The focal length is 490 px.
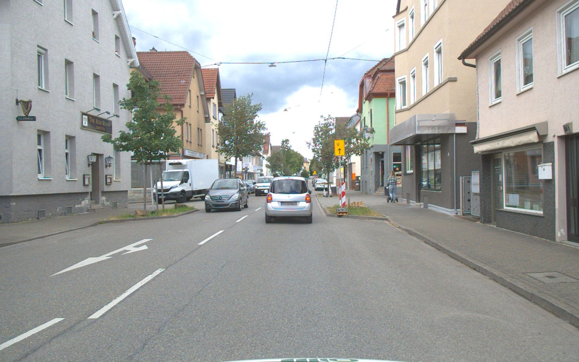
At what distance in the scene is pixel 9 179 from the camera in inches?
671

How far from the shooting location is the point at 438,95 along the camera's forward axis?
20.0m

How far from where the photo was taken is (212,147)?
175 ft

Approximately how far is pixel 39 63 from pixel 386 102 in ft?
89.5

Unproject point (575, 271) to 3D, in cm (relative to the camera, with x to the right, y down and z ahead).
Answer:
(425, 134, 736)

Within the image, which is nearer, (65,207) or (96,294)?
(96,294)

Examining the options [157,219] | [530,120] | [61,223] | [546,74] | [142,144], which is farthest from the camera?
[142,144]

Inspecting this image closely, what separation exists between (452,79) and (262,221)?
343 inches

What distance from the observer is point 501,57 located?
13.5 metres

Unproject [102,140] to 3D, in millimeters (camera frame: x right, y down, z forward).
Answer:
(-9636, -1790, 24470)

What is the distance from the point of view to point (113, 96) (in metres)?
26.4

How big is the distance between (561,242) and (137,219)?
15.3 m

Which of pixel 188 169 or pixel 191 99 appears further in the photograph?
pixel 191 99

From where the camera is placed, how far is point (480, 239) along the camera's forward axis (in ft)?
36.9

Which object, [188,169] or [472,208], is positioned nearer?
[472,208]

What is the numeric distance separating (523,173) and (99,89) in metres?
19.7

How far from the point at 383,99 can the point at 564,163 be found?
98.7ft

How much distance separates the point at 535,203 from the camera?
12.4 meters

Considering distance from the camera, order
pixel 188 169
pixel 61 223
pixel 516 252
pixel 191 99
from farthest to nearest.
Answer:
pixel 191 99 → pixel 188 169 → pixel 61 223 → pixel 516 252

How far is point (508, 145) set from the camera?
12.7 metres

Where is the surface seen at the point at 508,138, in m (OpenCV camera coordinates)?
(5.50, -0.98, 12.46)

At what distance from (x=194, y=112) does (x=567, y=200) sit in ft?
124

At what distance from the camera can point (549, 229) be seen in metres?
11.0
